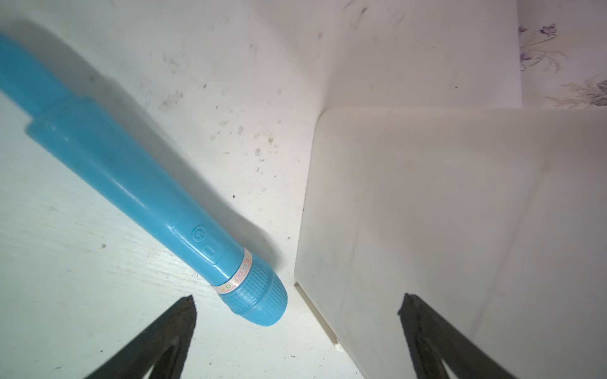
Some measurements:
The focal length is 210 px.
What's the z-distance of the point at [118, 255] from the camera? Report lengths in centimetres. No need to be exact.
around 15 centimetres
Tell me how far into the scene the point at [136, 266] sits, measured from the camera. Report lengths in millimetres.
around 158 millimetres
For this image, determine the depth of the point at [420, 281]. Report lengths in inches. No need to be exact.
around 5 inches
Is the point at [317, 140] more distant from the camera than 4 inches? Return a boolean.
true
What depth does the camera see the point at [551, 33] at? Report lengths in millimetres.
around 345 millimetres
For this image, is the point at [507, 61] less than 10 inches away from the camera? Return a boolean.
false
